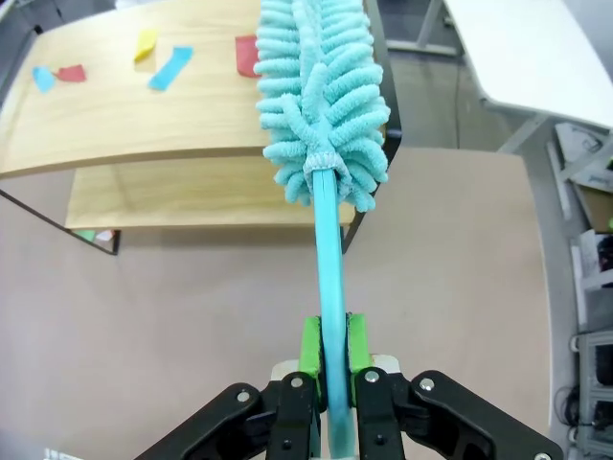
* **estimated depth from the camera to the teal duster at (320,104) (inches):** 5
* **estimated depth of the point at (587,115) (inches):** 27
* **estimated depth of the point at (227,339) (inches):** 21
